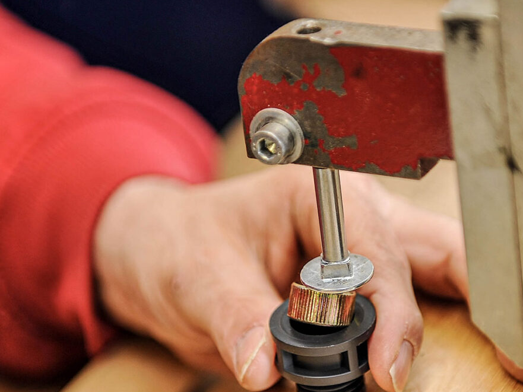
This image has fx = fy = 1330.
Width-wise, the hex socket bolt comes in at 0.017 meters.
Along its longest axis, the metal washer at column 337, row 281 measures 0.023 meters.
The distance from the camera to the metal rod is 0.400 meters.
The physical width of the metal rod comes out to 0.007 meters.
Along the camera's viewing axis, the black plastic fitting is 0.432 meters out.
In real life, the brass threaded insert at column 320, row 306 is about 0.021 meters long.
